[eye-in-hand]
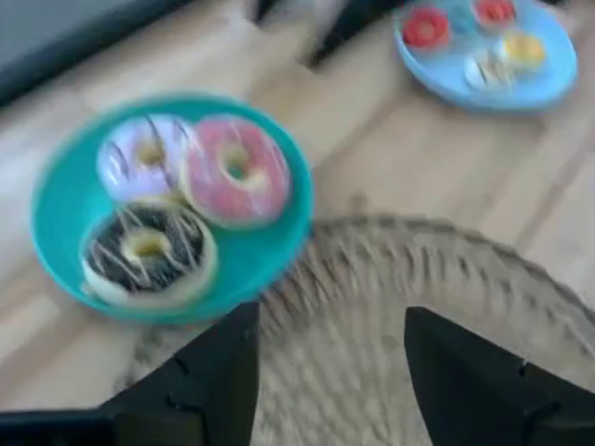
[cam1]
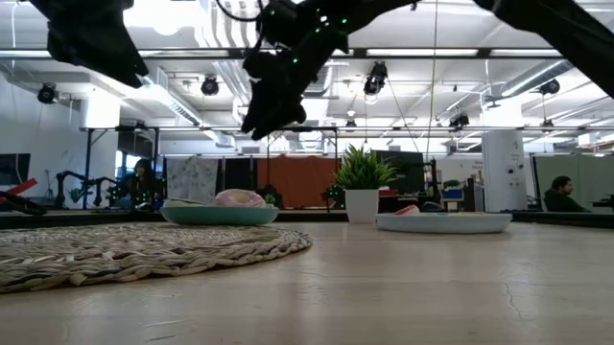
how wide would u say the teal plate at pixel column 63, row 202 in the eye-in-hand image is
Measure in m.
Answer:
0.200 m
